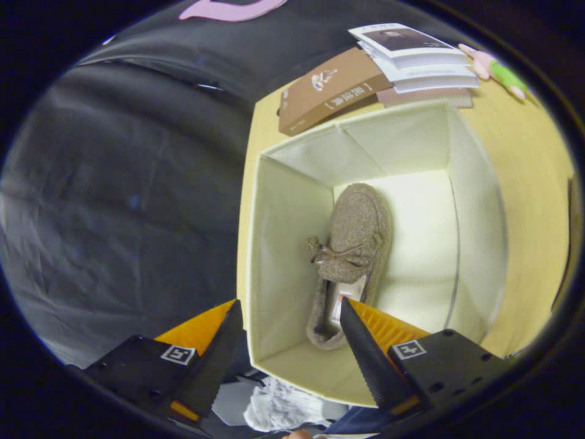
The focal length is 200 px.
**Measured from the camera, is the spot at (317,222) farther than the open storage box @ (288,244)? Return JSON.**
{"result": true}

**What's the z-distance of the spot at (278,330) from the camera? (in centimeters) Return JSON.**
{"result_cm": 20.4}

**What distance is the spot at (417,338) from the camera at? (in centimeters) Return JSON.**
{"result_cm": 7.1}

**how far away is the brown book @ (328,91) from the camera in this shot
(in centimeters) Return JSON.**
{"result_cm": 31.8}

**Estimate the camera's range to the spot at (382,124). (in centimeters) Return JSON.**
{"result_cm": 13.8}

**Depth to the spot at (363,323), please. (in centimeters) Return JSON.**
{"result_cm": 9.9}

**Let me know whether the spot at (353,247) is farther from the camera than 60 cm. Return JSON.**
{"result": false}

